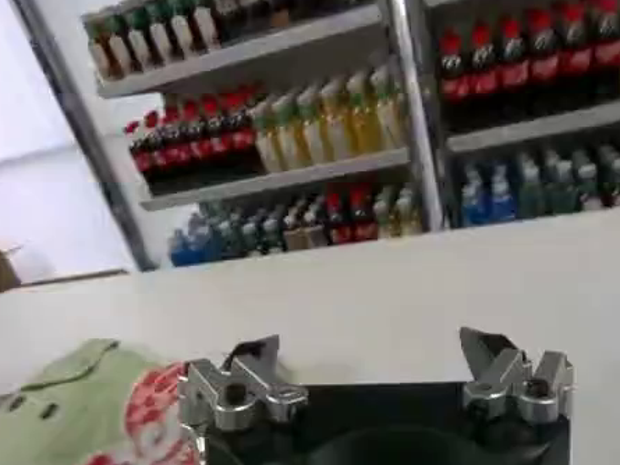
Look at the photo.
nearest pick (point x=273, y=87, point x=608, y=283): point x=608, y=283
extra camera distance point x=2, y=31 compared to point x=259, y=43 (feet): 3
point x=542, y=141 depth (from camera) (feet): 4
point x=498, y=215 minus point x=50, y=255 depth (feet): -5
